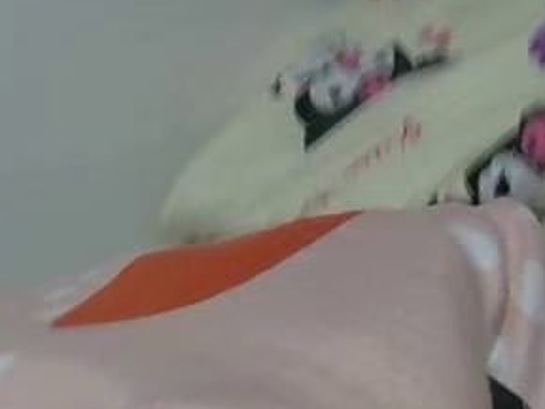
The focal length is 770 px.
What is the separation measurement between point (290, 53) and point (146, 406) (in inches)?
40.69

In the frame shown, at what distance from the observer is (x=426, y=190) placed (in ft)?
2.42

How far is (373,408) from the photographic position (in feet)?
0.23

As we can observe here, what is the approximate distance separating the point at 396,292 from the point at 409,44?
90.8 centimetres

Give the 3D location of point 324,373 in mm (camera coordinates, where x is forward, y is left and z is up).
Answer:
(76, -5, -17)

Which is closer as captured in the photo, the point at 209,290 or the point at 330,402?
the point at 330,402

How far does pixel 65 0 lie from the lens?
3.075ft

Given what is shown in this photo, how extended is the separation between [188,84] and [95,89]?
0.13m

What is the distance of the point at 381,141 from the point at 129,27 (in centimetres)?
35.0

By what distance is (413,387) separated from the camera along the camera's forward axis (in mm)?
74

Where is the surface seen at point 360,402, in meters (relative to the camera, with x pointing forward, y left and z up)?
(0.071, -0.008, -0.019)

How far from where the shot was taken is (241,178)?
930 mm

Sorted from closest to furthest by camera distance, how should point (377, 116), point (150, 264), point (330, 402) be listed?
point (330, 402) < point (150, 264) < point (377, 116)

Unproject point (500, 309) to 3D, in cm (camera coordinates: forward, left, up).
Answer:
(11.4, -3.5, -1.6)

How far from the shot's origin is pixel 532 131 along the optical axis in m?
0.67

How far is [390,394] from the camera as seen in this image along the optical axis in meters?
0.07

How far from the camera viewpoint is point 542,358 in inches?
4.32

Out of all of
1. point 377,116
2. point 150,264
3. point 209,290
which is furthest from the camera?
point 377,116

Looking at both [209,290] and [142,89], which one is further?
[142,89]

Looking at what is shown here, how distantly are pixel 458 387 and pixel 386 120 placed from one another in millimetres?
812

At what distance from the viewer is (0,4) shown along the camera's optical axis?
0.90 meters

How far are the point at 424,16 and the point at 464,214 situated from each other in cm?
91.2

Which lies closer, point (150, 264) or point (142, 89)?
point (150, 264)
